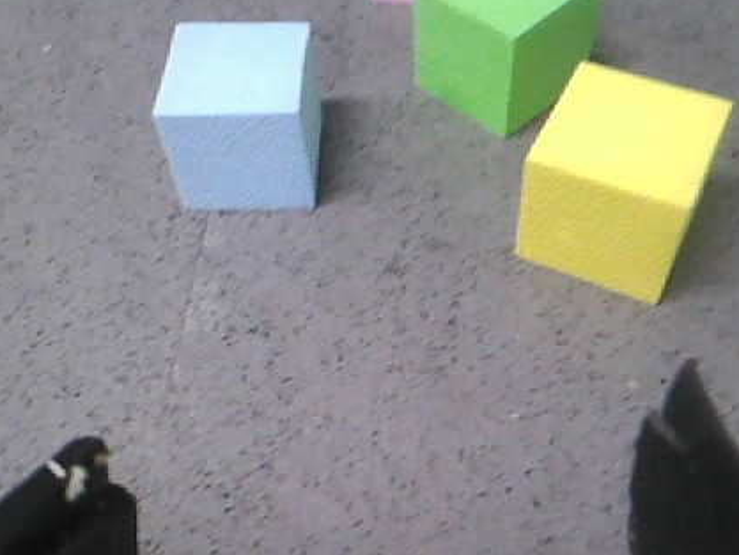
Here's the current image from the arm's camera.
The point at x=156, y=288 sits 14.4 in from the camera.
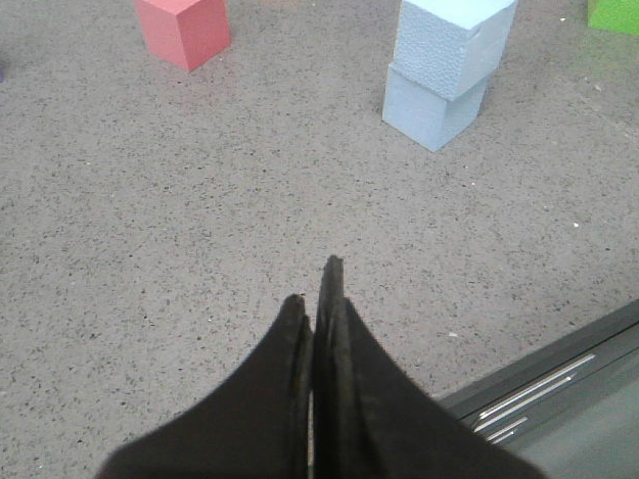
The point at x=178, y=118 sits 17.7 in from the camera.
